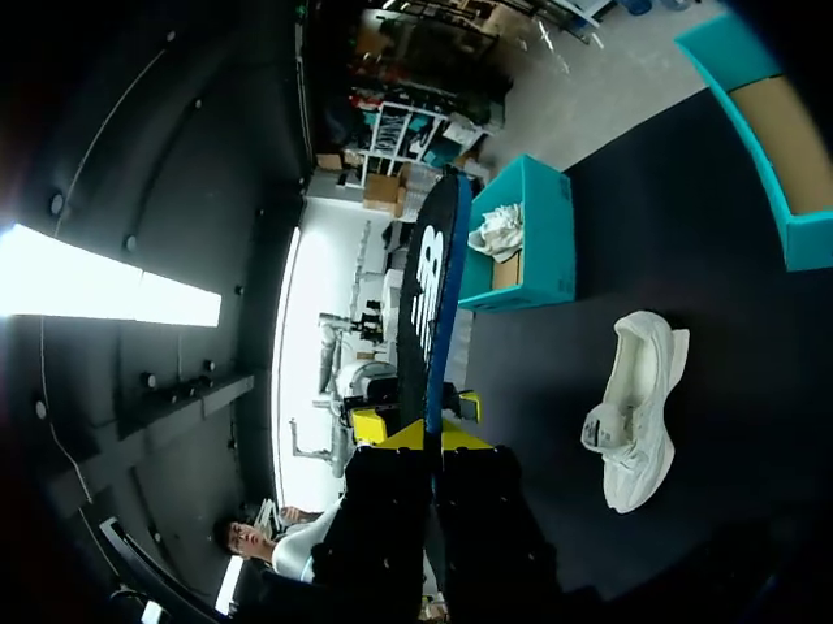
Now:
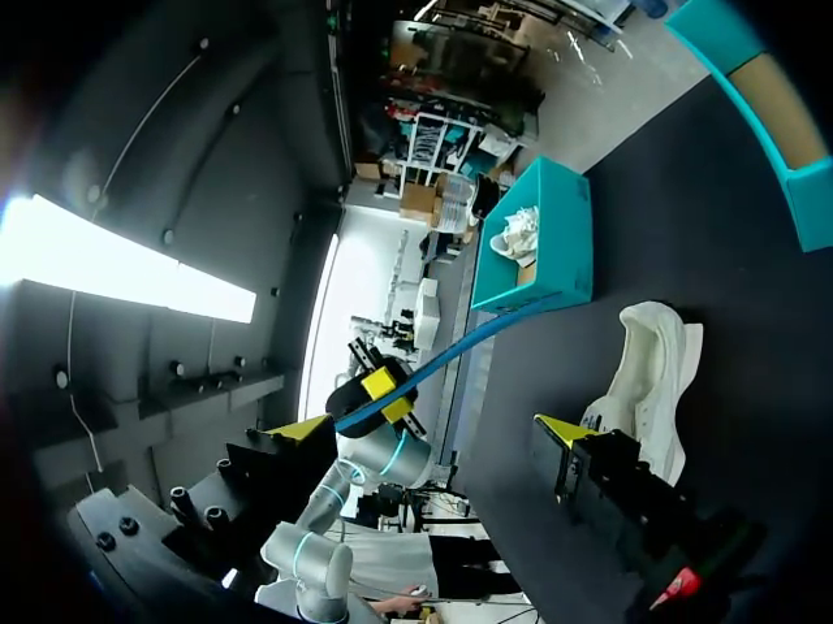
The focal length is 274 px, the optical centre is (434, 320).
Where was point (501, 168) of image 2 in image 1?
[465, 156]
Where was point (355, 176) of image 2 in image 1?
[317, 167]
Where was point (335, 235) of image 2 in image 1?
[296, 229]
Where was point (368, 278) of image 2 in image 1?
[332, 271]
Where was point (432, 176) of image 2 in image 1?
[395, 165]
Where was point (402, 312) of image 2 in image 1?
[368, 304]
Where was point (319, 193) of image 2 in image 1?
[280, 185]
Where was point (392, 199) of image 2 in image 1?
[354, 189]
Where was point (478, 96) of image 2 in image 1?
[443, 84]
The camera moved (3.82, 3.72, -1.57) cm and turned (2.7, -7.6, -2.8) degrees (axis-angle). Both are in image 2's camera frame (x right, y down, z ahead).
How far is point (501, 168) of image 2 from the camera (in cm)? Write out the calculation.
Same point in image 1: (465, 156)
Lens distortion: too large to triangulate
Depth by eye: about 335.4 cm
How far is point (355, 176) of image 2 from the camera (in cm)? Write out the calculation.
Same point in image 1: (317, 167)
Lens distortion: too large to triangulate
Depth by eye: about 478.3 cm
